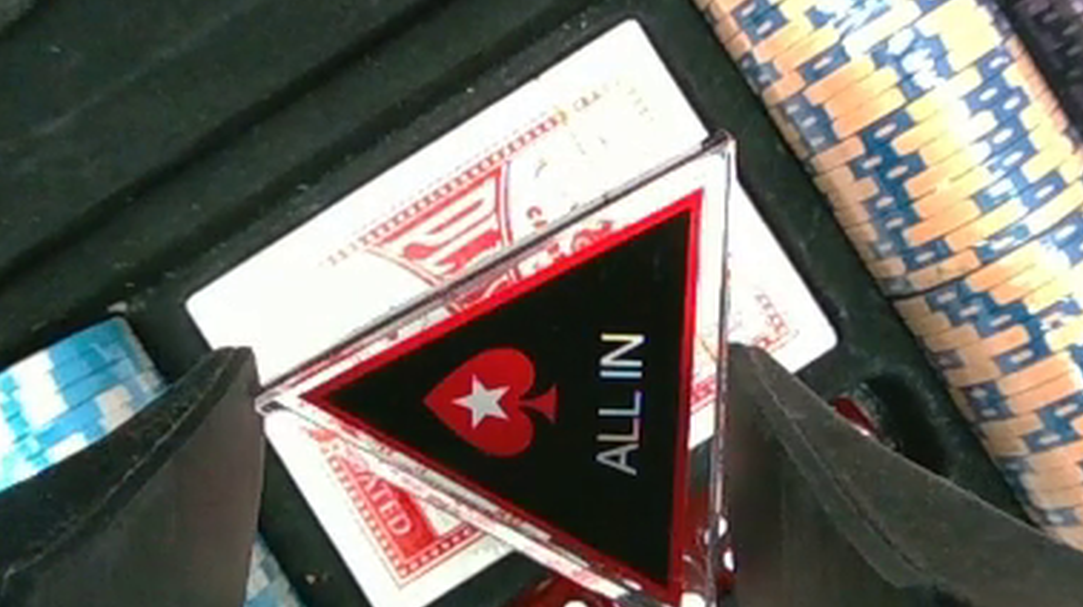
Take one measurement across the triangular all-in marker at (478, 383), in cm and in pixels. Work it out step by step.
Real span ≈ 5.7 cm
Edge pixels: (288, 377), (723, 392)
Apparent span = √((723 − 288)² + (392 − 377)²) = 435 px
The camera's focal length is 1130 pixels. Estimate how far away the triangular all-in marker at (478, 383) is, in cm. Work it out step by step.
Depth = focal length × real span / apparent span = 1130 × 5.7 / 435 = 14.8 cm
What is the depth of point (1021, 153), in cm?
17.1
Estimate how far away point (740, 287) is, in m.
0.190
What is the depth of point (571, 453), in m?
0.148
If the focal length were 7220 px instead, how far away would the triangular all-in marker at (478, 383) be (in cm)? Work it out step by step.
Depth = focal length × real span / apparent span = 7220 × 5.7 / 435 = 94.6 cm
